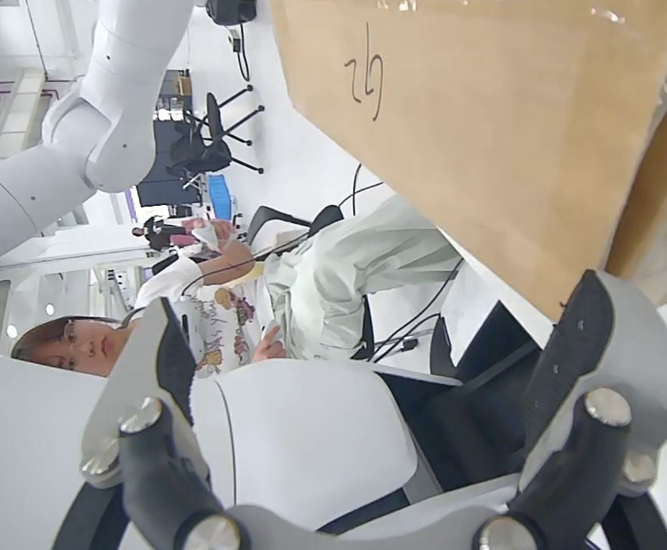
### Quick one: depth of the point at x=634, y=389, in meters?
0.071 meters

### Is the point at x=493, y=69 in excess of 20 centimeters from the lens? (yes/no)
no

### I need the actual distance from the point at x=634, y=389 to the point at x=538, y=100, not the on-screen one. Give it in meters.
0.089 meters

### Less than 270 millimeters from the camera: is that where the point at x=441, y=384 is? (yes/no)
no

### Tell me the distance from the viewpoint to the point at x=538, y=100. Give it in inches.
4.5 inches

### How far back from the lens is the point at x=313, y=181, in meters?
2.438 meters

